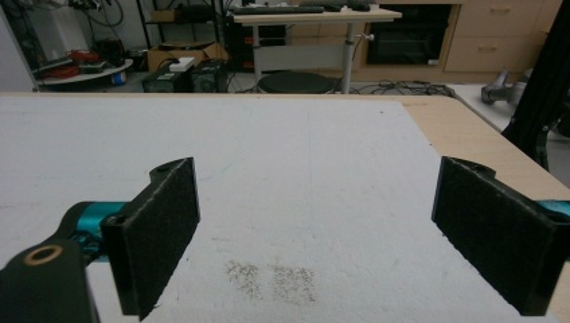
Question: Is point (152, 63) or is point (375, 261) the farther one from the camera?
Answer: Point (152, 63)

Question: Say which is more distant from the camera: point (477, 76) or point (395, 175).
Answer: Point (477, 76)

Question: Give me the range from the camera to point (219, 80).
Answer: 5.9 ft

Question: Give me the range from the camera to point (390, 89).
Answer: 8.6 ft

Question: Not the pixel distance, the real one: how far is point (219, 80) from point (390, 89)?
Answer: 5.2 ft

